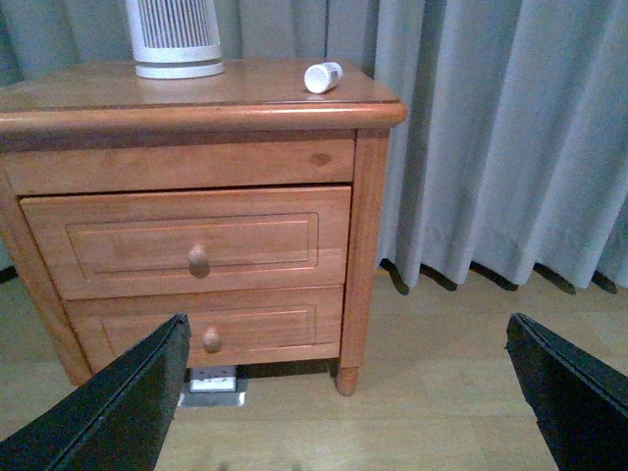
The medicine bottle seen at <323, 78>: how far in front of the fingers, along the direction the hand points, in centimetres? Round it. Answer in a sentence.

The along-axis distance from the fingertips to the medicine bottle seen at <323, 78> works out to 38 centimetres.

